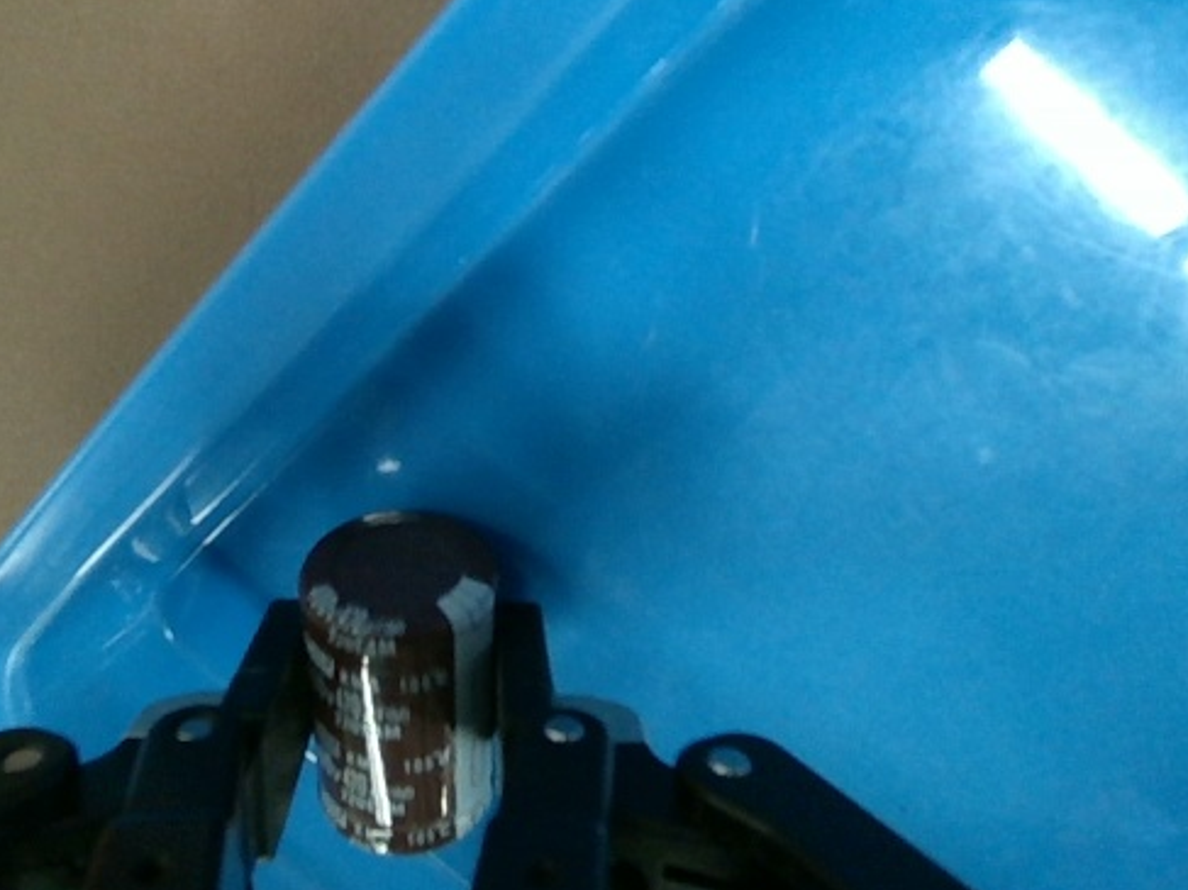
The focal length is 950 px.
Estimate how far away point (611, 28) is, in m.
0.095
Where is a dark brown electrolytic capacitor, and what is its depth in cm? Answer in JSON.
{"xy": [403, 701], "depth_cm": 13.5}
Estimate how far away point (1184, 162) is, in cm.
11.3
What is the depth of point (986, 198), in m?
0.119
